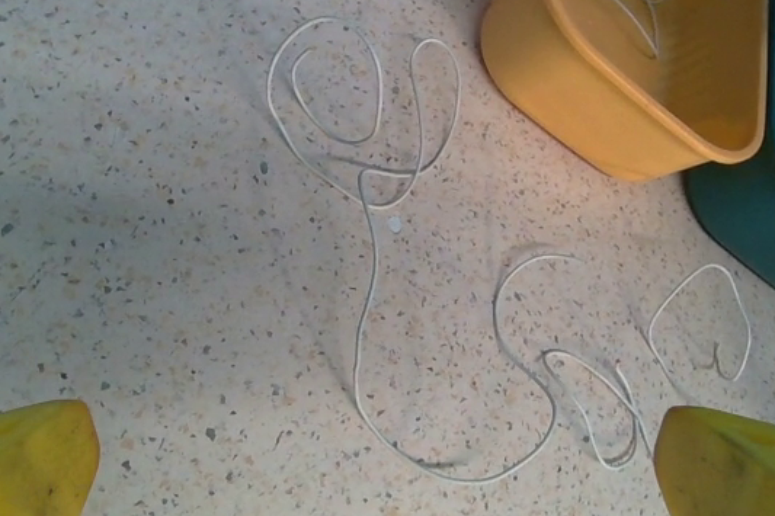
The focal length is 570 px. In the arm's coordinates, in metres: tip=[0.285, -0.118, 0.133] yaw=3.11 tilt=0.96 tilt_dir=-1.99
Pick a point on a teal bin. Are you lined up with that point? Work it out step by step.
Teal bin: at (749, 205)
Where the gripper would land if lowered vertically: (207, 444)
Error right in the image ≈ 0.284 m
Error up in the image ≈ 0.132 m
Image right, in the arm's axes = (cos(yaw), sin(yaw)) = (cos(3.11), sin(3.11)) = (-1.000, 0.032)
Image up, in the arm's axes = (-sin(yaw), cos(yaw)) = (-0.032, -1.000)
Move = error right × image right + error up × image up = 0.284 × (-1.000, 0.032) + 0.132 × (-0.032, -1.000) = (-0.288, -0.123) m
New position = tip + move = (0.285, -0.118) + (-0.288, -0.123) = (-0.003, -0.241) m
Distance to move = √((-0.288)² + (-0.123)²) = 0.313 m
Lined up (within 0.02 m)? 0.313 ≥ 0.02, so no
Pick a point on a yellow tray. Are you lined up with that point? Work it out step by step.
Yellow tray: at (564, 54)
Where the gripper would land if lowered vertically: (207, 444)
Error right in the image ≈ 0.132 m
Error up in the image ≈ 0.171 m
Image right, in the arm's axes = (cos(yaw), sin(yaw)) = (cos(3.11), sin(3.11)) = (-1.000, 0.032)
Image up, in the arm's axes = (-sin(yaw), cos(yaw)) = (-0.032, -1.000)
Move = error right × image right + error up × image up = 0.132 × (-1.000, 0.032) + 0.171 × (-0.032, -1.000) = (-0.137, -0.167) m
New position = tip + move = (0.285, -0.118) + (-0.137, -0.167) = (0.148, -0.285) m
Distance to move = √((-0.137)² + (-0.167)²) = 0.216 m
Lined up (within 0.02 m)? 0.216 ≥ 0.02, so no
